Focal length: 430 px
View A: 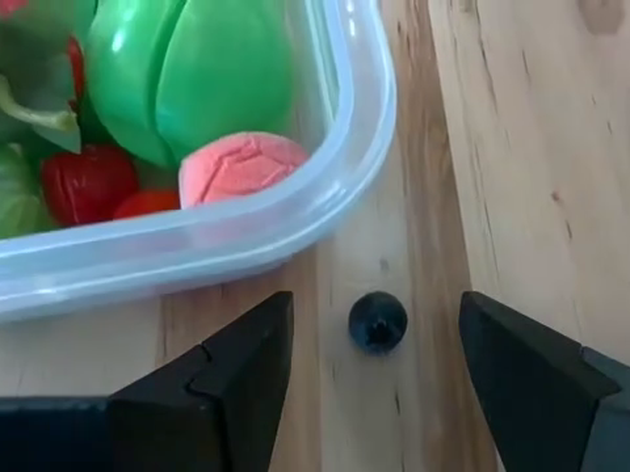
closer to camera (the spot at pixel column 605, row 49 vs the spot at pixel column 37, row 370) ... the spot at pixel column 37, row 370
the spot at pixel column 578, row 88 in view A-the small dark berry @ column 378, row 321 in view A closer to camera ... the small dark berry @ column 378, row 321 in view A
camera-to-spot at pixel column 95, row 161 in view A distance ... 10.4 cm
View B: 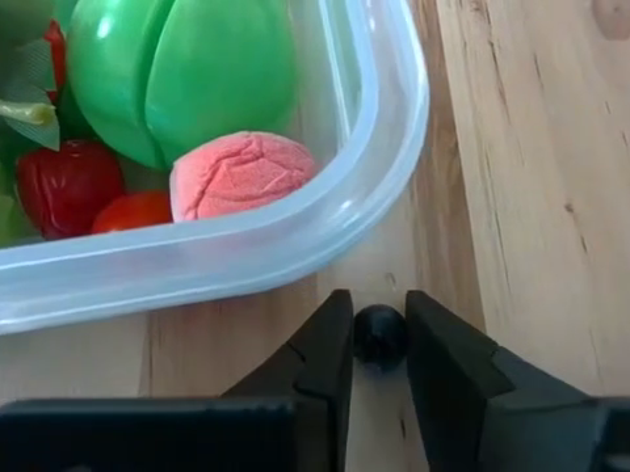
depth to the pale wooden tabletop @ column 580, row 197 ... 11.2 cm
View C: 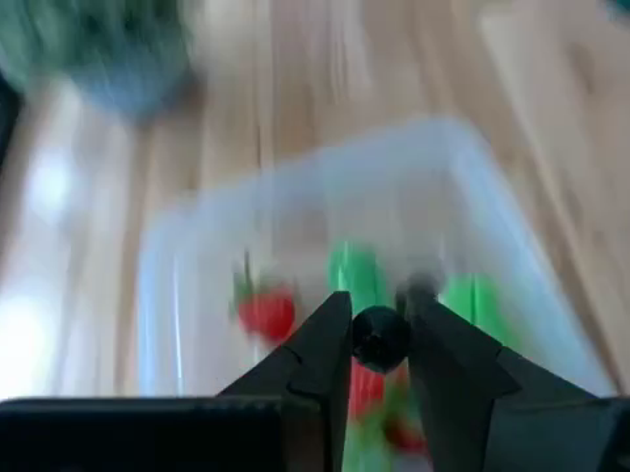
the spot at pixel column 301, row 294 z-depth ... 25.4 cm
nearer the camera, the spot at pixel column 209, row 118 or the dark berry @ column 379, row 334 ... the dark berry @ column 379, row 334
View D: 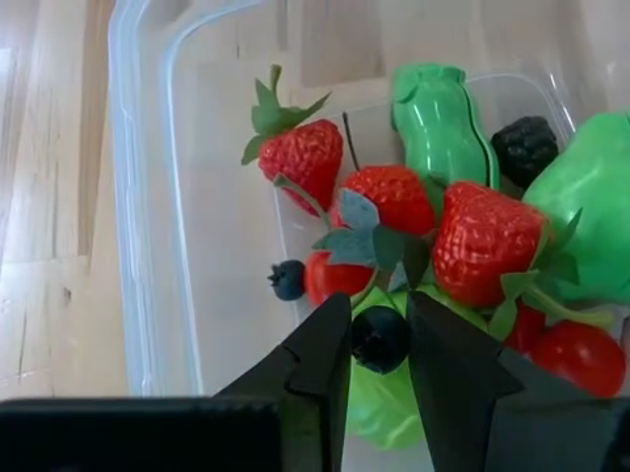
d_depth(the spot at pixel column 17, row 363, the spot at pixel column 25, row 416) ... 15.1 cm
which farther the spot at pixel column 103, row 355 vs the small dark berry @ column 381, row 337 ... the spot at pixel column 103, row 355
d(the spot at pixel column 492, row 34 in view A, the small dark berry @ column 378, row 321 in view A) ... 11.5 cm
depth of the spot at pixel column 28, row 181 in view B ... 9.9 cm
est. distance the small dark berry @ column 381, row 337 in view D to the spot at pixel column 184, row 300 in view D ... 10.9 cm
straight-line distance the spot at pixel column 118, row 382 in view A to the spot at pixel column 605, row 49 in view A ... 19.2 cm
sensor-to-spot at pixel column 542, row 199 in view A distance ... 12.8 cm
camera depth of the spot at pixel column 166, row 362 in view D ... 17.4 cm
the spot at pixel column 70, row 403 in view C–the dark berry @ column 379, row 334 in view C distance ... 6.8 cm
